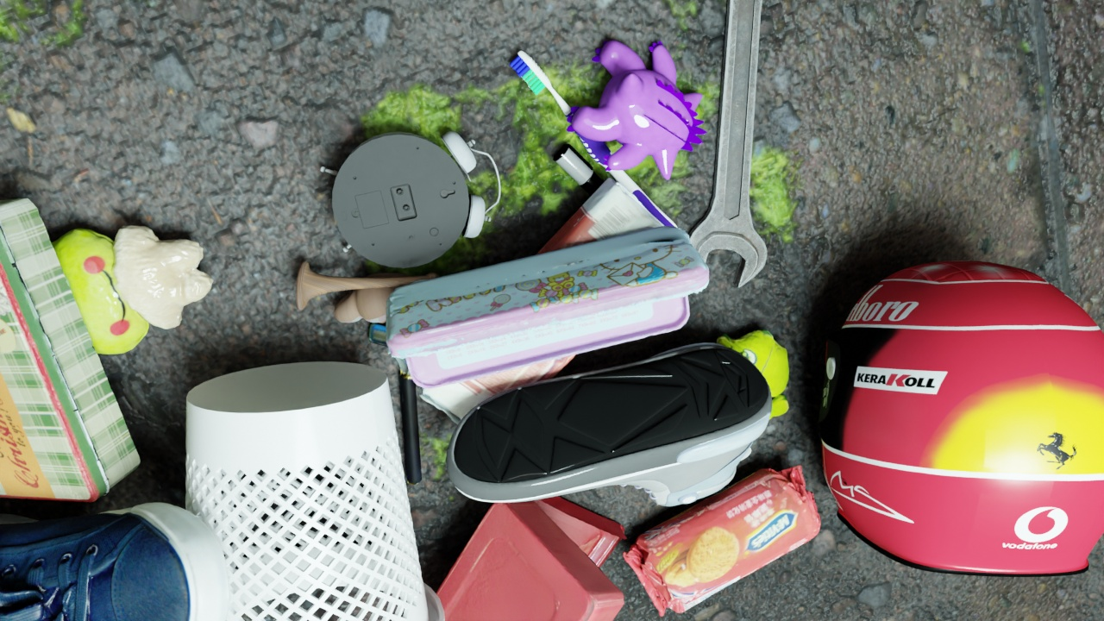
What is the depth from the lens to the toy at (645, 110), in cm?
57.3
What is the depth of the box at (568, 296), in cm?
54.1
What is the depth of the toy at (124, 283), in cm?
54.7
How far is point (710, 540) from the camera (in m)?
0.672
